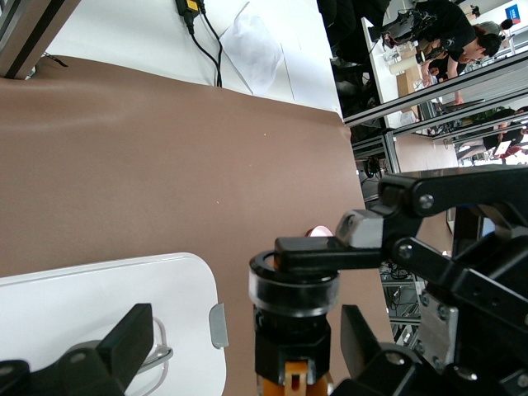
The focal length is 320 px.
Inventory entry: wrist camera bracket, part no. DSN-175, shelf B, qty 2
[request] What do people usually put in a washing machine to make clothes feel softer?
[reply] Fabric softener
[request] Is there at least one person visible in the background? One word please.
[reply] Yes
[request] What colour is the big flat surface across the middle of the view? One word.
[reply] Brown
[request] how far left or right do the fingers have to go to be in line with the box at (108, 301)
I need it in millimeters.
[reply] For the box at (108, 301): 175 mm to the left.
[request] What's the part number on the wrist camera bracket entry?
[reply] The part number is DSN-175.
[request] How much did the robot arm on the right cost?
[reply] Can't tell from the photo.
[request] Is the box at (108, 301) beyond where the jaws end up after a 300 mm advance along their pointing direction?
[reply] No
